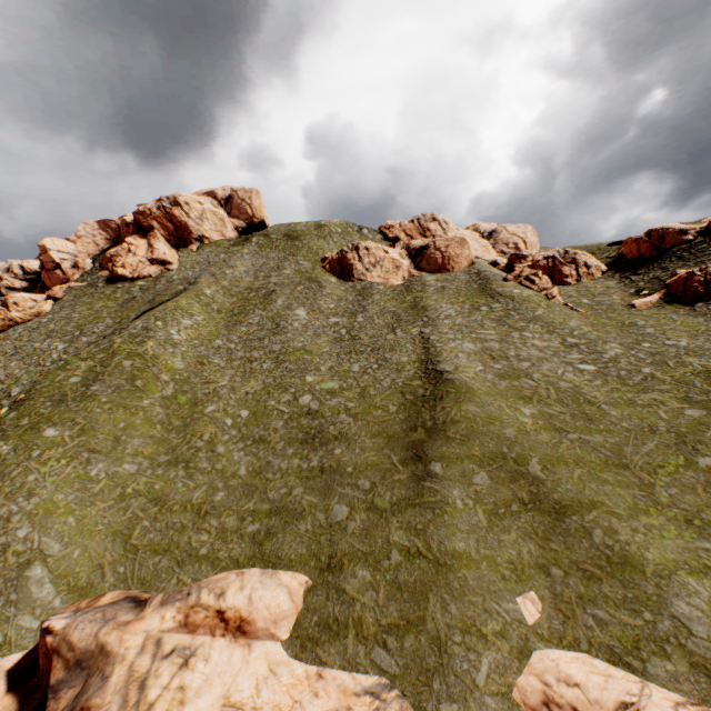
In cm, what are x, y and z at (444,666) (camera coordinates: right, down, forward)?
(347, 1206, 1381)

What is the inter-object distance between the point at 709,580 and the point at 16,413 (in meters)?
47.0

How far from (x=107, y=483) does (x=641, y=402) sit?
1515 inches

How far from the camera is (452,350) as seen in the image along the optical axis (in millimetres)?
34062

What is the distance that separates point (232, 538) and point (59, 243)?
76.5 meters

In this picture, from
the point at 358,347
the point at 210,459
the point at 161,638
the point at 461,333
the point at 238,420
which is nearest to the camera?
the point at 161,638

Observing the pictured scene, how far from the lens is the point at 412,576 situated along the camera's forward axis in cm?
1703

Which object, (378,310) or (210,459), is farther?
(378,310)

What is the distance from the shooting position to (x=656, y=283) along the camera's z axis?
139 feet

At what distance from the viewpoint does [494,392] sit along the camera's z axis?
27.8 meters

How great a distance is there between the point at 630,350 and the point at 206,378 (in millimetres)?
40719

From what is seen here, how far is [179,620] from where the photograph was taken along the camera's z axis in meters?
15.7

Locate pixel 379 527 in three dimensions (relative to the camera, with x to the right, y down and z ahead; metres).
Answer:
(1.34, 9.62, 19.92)

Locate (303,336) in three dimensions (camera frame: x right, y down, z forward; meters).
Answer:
(-6.24, -2.35, 42.97)

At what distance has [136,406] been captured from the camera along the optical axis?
1264 inches

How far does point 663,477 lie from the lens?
19.8 m

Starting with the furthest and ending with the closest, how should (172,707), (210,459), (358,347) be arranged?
(358,347) > (210,459) > (172,707)

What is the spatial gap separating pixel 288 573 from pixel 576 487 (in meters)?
16.3

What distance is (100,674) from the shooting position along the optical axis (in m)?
13.6

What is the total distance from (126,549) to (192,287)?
144 ft

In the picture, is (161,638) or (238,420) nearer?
(161,638)

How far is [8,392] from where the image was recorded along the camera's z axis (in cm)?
4294

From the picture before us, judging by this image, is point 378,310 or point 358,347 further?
point 378,310
